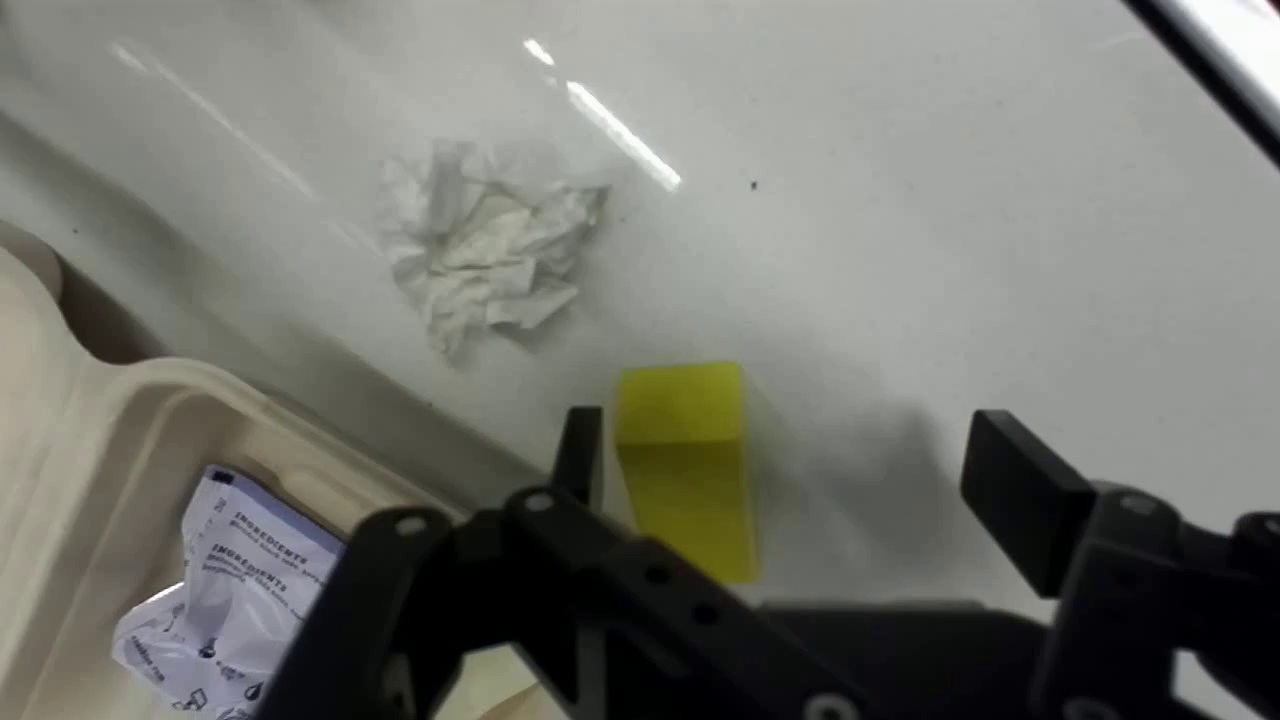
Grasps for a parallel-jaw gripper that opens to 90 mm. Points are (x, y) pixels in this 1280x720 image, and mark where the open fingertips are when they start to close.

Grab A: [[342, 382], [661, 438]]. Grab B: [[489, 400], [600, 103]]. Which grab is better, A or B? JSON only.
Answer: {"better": "B", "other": "misses"}

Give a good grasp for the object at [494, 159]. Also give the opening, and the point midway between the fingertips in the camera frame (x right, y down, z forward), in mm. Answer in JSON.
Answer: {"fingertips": [[403, 107], [570, 351]], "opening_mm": 65, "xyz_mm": [-35, -29, 168]}

